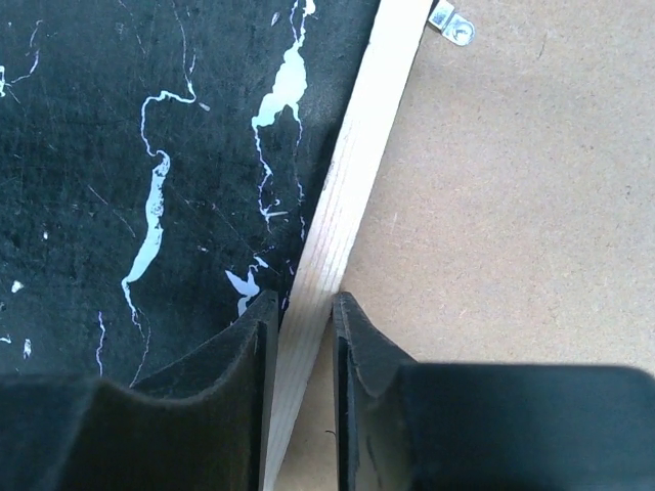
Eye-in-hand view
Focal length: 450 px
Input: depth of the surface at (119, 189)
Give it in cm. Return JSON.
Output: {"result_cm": 15.4}
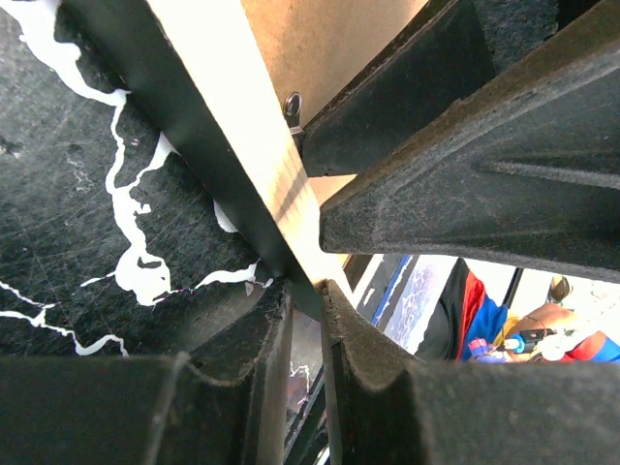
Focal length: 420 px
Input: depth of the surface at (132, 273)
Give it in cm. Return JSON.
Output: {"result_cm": 9.3}
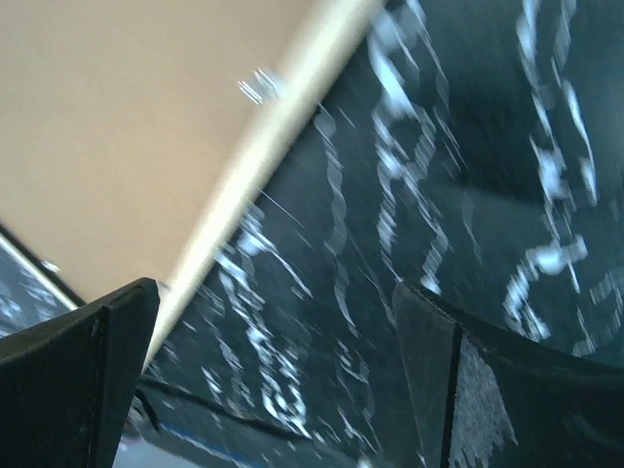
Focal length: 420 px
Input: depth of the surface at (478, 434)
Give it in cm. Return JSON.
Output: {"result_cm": 8.4}
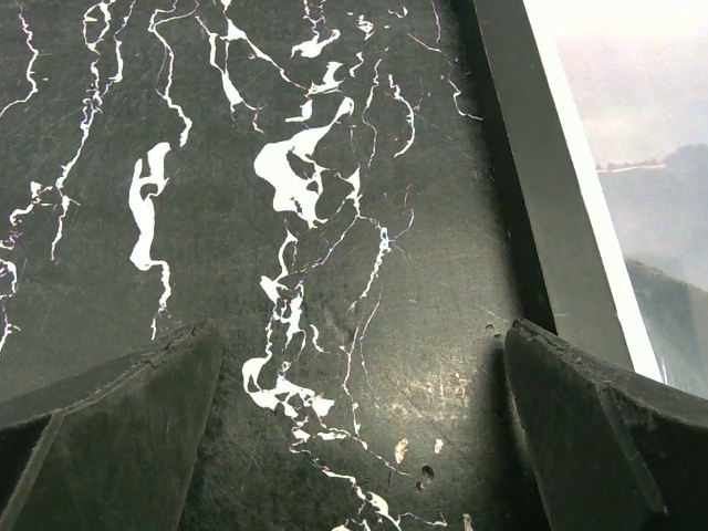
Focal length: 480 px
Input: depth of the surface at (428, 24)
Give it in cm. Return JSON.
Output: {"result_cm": 20.8}
